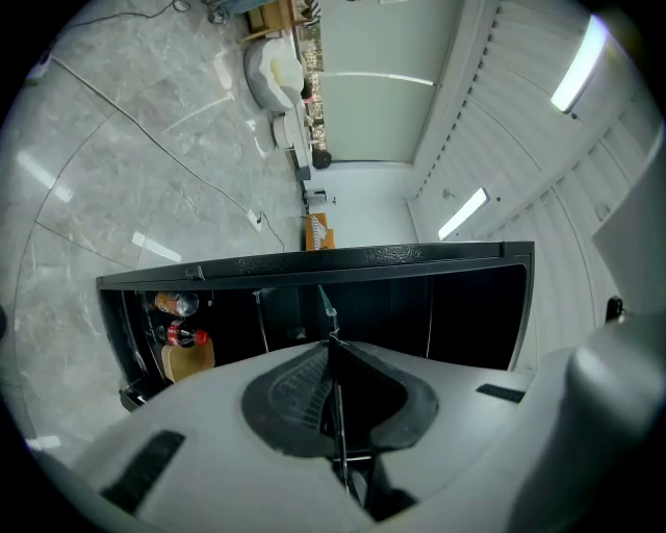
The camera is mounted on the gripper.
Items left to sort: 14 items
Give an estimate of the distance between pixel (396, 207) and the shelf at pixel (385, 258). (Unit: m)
It's about 4.05 meters.
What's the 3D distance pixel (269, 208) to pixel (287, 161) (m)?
1.35 meters
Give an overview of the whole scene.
A wide-angle camera looks past a pale gripper toward a black shelving unit holding a few items, including bottles. Beyond it is a bright room with a shiny grey floor, some furniture, and long lights on a white ceiling. The view is turned sideways.
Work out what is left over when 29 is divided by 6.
The remainder is 5, because 6 times 4 is 24 and 29 minus 24 is 5.
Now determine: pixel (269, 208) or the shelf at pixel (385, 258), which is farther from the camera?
Pixel (269, 208), it's more distant.
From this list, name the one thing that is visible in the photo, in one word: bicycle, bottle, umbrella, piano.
Bottle
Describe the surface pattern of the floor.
The floor has grey, glossy tiles with a marble-like veined pattern.
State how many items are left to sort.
14 items
